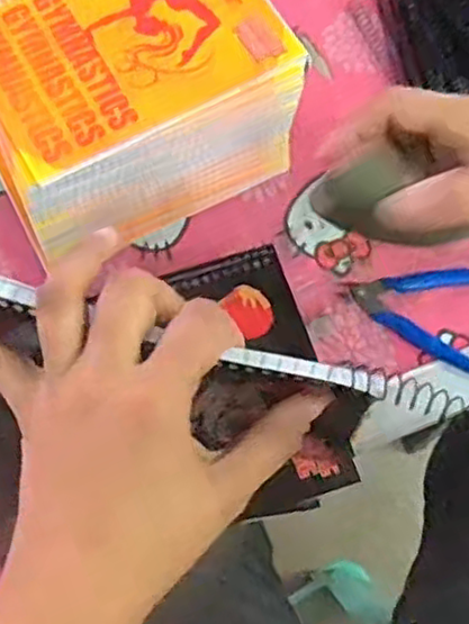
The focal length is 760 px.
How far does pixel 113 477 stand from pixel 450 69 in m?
0.488

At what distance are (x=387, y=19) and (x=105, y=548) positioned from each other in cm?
53.3

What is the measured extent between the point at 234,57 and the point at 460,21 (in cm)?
23.1

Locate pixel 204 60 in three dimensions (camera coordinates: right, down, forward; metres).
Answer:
(-0.020, -0.168, 0.506)

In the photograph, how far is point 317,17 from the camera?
65.7 centimetres

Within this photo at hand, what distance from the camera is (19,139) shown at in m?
0.485

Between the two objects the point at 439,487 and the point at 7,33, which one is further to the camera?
the point at 439,487

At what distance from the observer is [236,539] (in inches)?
21.75

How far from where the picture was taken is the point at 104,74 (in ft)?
1.638

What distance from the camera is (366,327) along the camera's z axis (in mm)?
561

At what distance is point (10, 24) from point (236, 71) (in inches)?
6.21

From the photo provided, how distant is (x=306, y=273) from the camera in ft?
1.889

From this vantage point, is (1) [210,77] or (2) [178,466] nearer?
(2) [178,466]

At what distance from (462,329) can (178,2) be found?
1.010 feet

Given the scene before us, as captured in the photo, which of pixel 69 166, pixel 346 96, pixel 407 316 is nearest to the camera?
pixel 69 166

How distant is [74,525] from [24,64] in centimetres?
34.7

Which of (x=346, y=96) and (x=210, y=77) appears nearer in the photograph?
(x=210, y=77)

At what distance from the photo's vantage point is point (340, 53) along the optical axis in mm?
643

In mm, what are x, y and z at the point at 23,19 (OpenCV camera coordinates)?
(-143, -198, 516)

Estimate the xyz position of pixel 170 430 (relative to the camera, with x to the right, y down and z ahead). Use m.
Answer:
(-0.022, 0.041, 0.266)

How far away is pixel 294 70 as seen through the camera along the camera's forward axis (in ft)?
1.678

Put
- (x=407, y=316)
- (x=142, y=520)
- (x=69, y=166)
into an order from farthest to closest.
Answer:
(x=407, y=316), (x=69, y=166), (x=142, y=520)

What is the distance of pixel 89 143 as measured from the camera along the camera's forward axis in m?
0.483
